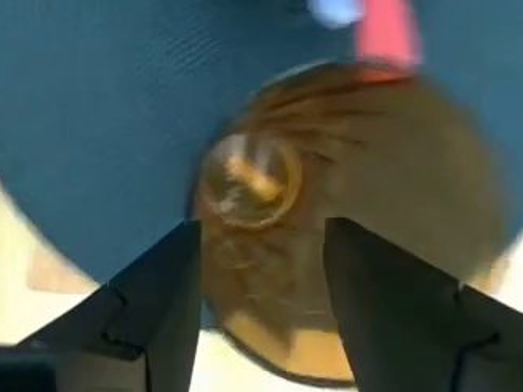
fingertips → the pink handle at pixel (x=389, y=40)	0.11 m
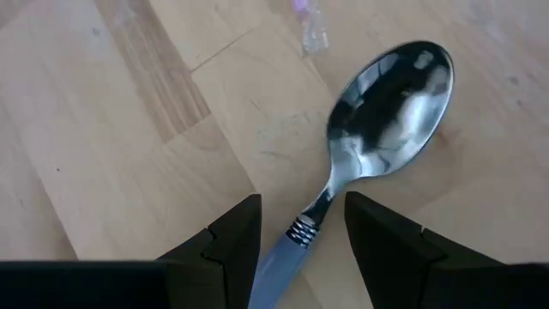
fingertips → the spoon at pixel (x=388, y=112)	0.05 m
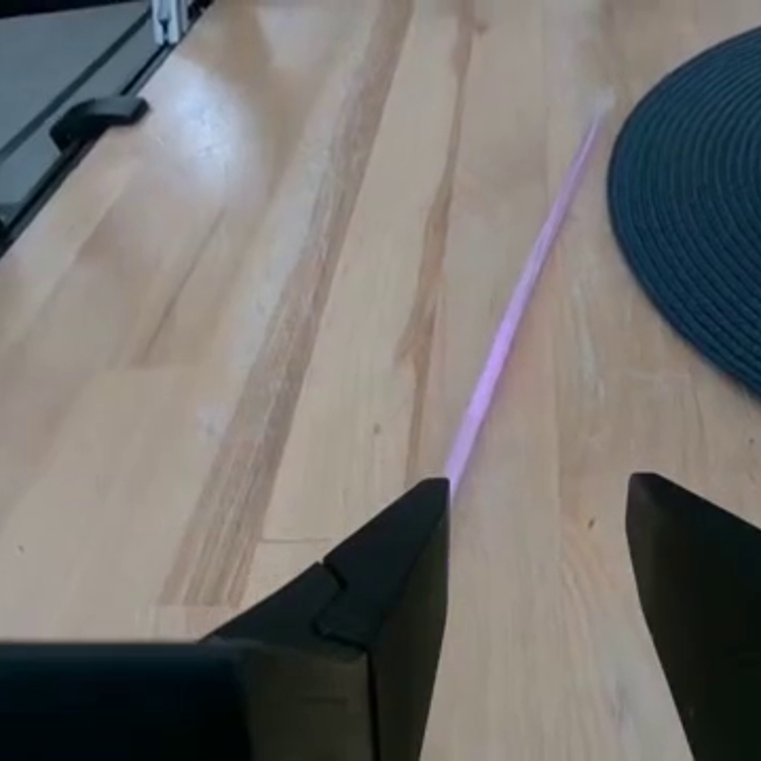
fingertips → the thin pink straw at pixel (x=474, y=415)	0.13 m
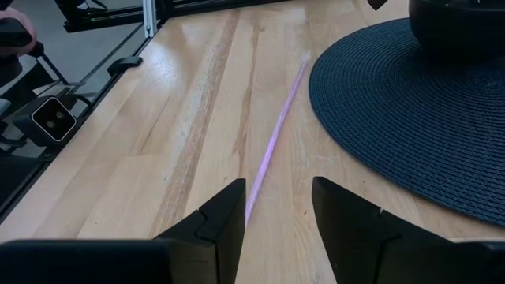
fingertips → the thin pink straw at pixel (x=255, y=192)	0.12 m
